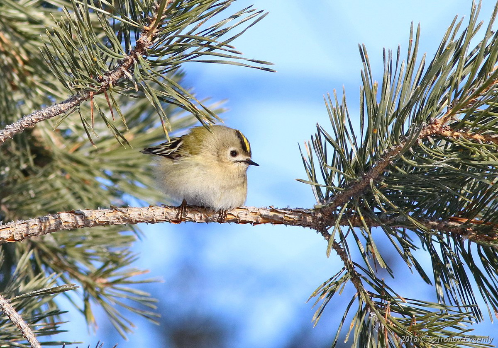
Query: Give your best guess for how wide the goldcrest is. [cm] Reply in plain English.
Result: In reality, the goldcrest is 4.7 cm wide.
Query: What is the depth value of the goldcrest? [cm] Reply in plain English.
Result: The goldcrest lies at roughly 40.4 cm from the camera.
